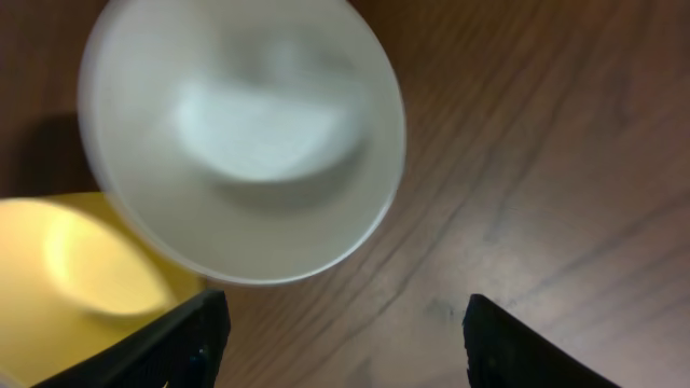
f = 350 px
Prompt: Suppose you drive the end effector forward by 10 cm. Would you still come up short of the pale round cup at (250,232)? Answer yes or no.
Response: No.

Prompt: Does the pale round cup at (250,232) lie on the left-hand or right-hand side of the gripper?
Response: Left.

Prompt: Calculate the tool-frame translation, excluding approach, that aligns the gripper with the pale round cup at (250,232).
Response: Left by 4.6 cm / down by 2.0 cm.

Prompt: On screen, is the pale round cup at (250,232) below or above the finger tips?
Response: Above.

